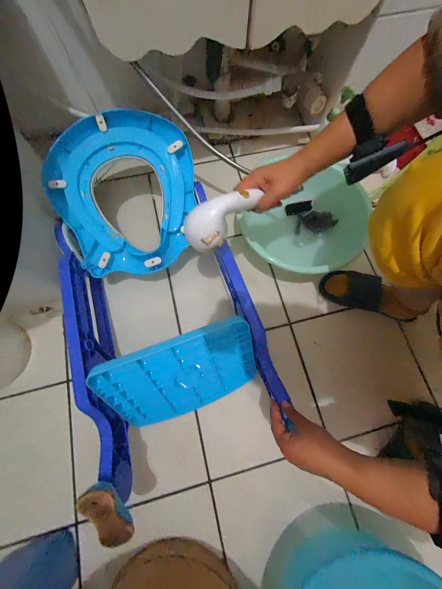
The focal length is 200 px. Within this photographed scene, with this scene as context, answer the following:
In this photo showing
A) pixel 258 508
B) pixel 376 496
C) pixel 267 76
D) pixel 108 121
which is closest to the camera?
pixel 376 496

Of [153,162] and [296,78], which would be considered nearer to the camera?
[153,162]

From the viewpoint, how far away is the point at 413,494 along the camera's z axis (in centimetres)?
22.7

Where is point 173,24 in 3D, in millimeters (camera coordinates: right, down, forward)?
(-84, -471, 344)

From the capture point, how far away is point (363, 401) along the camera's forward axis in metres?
0.522

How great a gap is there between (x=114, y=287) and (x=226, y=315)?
33.5 centimetres

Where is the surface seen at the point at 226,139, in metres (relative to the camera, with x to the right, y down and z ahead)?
(0.020, -0.546, 0.694)

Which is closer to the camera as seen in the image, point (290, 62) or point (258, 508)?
point (258, 508)

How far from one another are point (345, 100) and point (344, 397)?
0.748 metres

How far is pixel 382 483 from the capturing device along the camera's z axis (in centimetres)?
23.9

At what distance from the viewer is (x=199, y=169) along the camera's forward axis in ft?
2.271

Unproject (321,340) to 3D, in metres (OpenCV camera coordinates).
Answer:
(0.282, 0.129, 0.550)

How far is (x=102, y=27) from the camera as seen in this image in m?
0.337

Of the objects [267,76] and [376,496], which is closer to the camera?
[376,496]

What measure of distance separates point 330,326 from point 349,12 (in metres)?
0.663

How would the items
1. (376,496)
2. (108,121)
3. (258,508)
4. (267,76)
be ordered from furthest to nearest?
(267,76), (108,121), (258,508), (376,496)

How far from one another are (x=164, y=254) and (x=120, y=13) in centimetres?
40.1

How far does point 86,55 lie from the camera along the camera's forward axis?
56.6 cm

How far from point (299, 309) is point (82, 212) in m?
0.623

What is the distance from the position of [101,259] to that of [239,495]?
24.90 inches

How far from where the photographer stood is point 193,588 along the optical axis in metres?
0.326

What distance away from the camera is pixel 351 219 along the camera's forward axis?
0.576 meters

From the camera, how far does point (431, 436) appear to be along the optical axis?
0.828 ft
